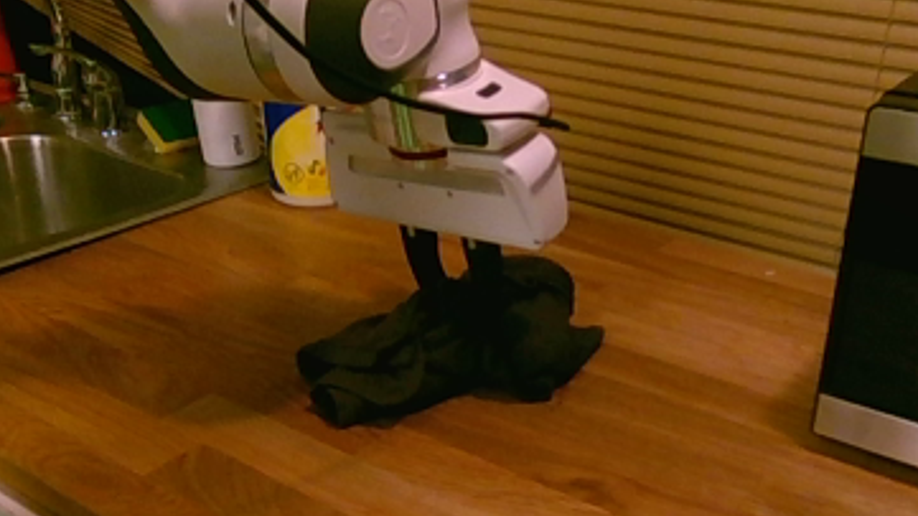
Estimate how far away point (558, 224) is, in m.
0.698
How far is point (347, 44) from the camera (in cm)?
55.6
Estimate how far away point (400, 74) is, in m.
0.591
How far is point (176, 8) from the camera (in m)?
0.590
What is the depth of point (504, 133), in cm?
64.6
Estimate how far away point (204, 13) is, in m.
0.581
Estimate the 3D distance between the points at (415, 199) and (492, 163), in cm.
9.1
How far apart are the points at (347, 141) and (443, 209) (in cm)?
9.2
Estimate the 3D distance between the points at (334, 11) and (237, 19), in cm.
6.3
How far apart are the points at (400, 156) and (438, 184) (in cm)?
3.3
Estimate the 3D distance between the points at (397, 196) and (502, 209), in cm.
9.5
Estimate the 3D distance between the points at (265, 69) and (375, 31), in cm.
6.9
